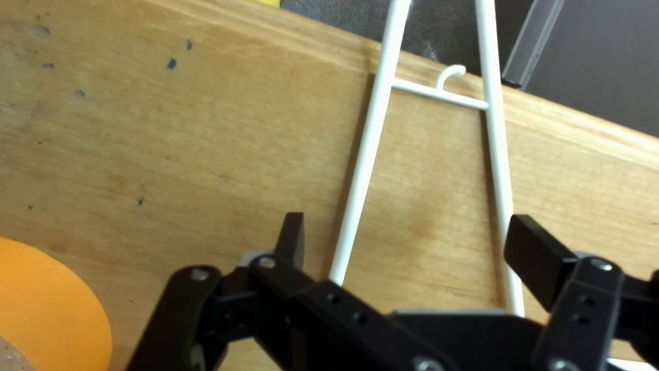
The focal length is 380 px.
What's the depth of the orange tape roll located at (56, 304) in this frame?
0.178 m.
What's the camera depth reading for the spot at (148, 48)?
0.165 m.
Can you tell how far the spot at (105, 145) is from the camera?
0.177 m.
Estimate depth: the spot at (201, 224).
0.193 m.
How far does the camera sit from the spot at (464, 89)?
0.182 m.
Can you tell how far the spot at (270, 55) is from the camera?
0.169 m.
